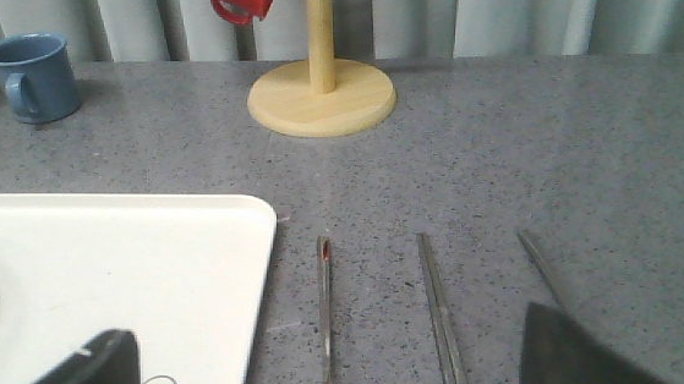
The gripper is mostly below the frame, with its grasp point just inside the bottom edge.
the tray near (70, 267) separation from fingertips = 36.0 cm
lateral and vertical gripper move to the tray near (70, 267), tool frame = left 18.3 cm, then down 12.1 cm
